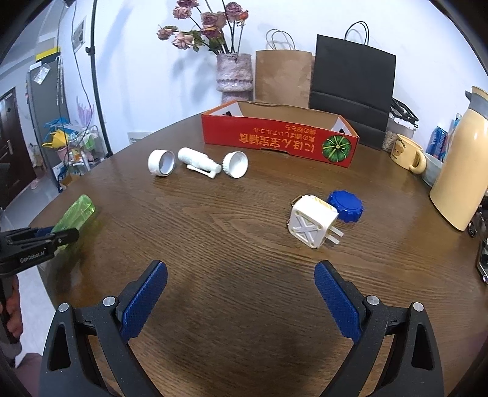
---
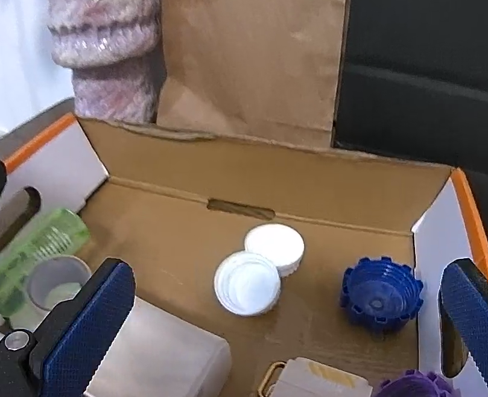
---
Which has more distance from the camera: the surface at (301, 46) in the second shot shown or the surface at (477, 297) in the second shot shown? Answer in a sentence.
From the camera's viewpoint, the farther of the surface at (477, 297) in the second shot shown and the surface at (301, 46) in the second shot shown is the surface at (301, 46) in the second shot shown.
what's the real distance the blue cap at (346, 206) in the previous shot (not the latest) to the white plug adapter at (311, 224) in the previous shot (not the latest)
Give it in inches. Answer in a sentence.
As the crow flies, the blue cap at (346, 206) in the previous shot (not the latest) to the white plug adapter at (311, 224) in the previous shot (not the latest) is 3.2 in.
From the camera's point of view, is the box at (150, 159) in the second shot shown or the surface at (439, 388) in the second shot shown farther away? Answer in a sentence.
Out of the surface at (439, 388) in the second shot shown and the box at (150, 159) in the second shot shown, the one further from the camera is the box at (150, 159) in the second shot shown.
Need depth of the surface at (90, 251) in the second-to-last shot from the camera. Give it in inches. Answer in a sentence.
The camera depth at the surface at (90, 251) in the second-to-last shot is 6.9 in.
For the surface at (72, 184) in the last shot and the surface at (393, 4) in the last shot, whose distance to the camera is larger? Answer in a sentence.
Of the two, the surface at (72, 184) in the last shot and the surface at (393, 4) in the last shot, the farther is the surface at (72, 184) in the last shot.
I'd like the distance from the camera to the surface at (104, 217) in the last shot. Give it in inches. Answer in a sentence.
The surface at (104, 217) in the last shot appears at a camera distance of 11.8 in.
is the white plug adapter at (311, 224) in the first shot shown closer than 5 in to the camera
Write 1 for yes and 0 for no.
0
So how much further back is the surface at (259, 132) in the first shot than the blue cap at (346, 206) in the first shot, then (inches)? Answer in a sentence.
The offset in depth of the surface at (259, 132) in the first shot relative to the blue cap at (346, 206) in the first shot is 5.2 in.
